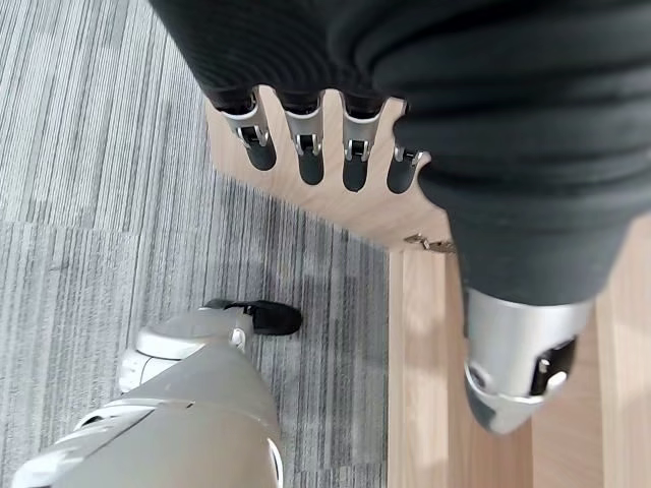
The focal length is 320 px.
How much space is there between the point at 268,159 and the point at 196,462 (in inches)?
5.80

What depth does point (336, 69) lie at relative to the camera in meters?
0.070

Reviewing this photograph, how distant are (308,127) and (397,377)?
2.061ft

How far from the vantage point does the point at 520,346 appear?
6.5 centimetres

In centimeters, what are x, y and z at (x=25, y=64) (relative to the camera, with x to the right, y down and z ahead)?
(-54.4, -34.9, 55.3)

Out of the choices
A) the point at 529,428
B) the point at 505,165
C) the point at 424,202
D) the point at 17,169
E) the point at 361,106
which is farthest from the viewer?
the point at 529,428

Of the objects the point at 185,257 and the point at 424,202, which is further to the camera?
the point at 185,257

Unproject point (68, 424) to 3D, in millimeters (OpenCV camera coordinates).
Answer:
(-433, 267, 519)

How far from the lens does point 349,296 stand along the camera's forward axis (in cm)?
70.7

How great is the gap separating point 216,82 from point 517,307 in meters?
0.095

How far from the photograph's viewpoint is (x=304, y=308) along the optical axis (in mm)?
670

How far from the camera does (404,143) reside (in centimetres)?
6.4

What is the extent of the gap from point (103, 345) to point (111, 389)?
77 millimetres

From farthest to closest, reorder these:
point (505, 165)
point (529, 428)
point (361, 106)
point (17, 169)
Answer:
point (529, 428)
point (17, 169)
point (361, 106)
point (505, 165)

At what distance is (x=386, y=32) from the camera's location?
0.166 feet

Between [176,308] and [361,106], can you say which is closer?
[361,106]

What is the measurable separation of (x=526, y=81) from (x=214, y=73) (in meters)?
0.076

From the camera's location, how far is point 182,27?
0.069m

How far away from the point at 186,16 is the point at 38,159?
687 millimetres

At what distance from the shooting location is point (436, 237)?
0.558 meters

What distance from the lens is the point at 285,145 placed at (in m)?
0.442

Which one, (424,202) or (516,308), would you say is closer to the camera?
(516,308)

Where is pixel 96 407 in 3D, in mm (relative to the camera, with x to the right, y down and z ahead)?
(-398, 245, 535)
